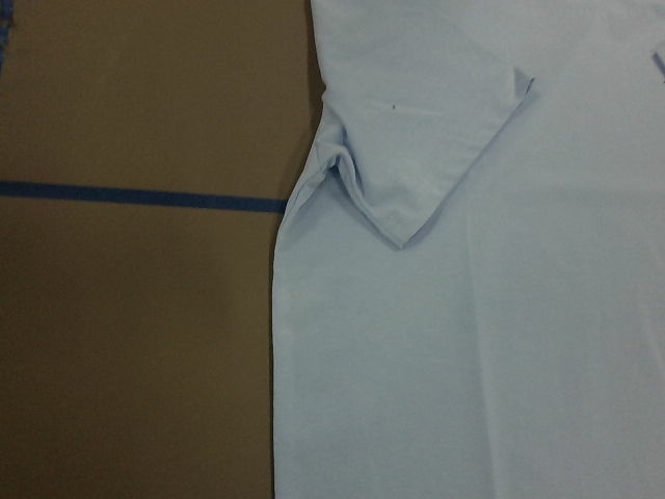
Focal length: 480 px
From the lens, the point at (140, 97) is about 32.0 cm away.
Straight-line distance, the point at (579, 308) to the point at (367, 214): 16.7 cm.
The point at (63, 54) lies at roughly 31.7 cm from the camera.
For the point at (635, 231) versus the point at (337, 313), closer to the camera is the point at (337, 313).
